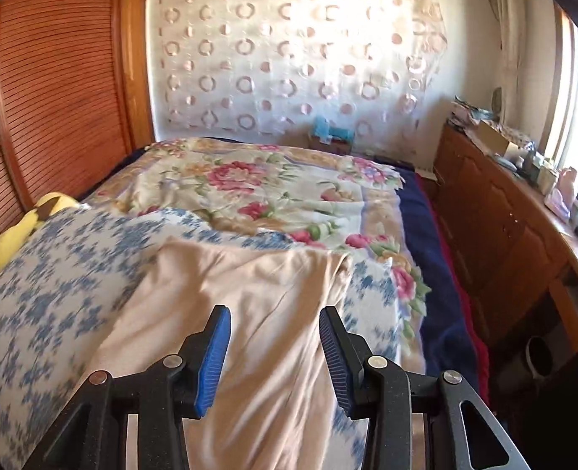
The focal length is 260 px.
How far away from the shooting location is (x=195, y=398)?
2.43 inches

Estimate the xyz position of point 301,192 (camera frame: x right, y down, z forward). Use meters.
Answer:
(0.053, -0.175, 1.105)

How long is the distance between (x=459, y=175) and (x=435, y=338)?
1410mm

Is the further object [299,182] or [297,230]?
[299,182]

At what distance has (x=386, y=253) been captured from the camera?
2.827 feet

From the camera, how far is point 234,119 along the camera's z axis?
6.426 ft

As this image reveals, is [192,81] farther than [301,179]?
Yes

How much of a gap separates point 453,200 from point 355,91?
104.0 centimetres

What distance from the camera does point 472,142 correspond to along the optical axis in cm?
137.3

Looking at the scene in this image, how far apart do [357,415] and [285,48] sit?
205.6 cm

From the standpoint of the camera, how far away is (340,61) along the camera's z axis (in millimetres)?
1593

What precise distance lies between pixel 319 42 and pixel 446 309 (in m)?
1.807

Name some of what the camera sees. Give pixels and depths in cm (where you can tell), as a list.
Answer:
- garment [235, 318]
- wooden cabinet [499, 230]: 107.9 cm

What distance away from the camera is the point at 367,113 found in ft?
5.886

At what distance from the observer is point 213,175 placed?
46.27 inches

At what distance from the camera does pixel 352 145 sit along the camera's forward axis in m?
1.898

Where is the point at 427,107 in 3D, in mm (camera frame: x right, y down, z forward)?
(1053, -971, 1658)

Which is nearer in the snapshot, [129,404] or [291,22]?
[129,404]
